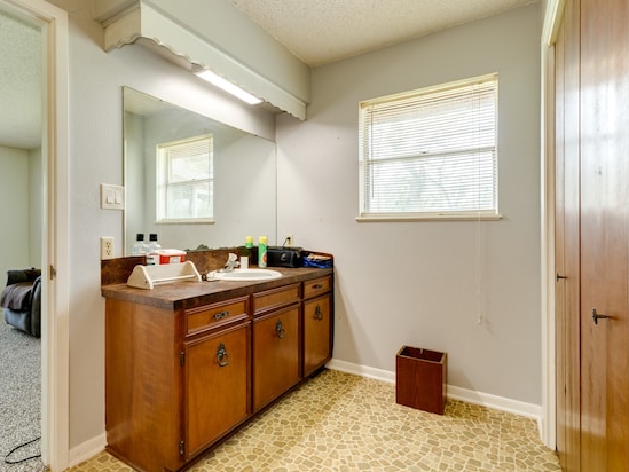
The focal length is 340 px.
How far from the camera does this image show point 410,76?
2467 millimetres

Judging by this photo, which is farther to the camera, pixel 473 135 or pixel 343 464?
pixel 473 135

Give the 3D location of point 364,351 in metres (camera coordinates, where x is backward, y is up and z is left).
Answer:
(-2.66, -0.90, -0.39)

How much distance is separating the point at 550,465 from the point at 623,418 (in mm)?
1285

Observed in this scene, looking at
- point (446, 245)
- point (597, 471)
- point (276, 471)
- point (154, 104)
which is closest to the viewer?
point (597, 471)

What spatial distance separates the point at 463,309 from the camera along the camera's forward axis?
233 cm

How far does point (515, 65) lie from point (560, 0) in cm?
81

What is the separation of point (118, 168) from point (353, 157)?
1.66m

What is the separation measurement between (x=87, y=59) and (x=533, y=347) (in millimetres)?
2997

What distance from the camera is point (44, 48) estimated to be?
154cm

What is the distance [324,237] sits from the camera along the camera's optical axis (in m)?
2.80

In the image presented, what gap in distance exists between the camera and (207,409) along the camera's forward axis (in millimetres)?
1618

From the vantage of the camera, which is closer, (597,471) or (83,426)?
(597,471)

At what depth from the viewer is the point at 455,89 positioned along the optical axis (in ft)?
7.80

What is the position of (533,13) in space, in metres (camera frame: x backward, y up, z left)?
(-2.12, 1.36, -1.33)

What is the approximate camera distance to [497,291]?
224 centimetres

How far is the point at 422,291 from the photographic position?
8.03 feet

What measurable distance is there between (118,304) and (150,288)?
0.18 meters

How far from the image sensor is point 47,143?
1532 millimetres

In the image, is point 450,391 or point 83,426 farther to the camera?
point 450,391

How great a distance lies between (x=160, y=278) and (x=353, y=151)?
1.69m

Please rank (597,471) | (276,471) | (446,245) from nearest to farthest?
(597,471), (276,471), (446,245)

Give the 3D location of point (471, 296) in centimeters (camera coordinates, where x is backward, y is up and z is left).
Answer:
(-231, -40, -105)
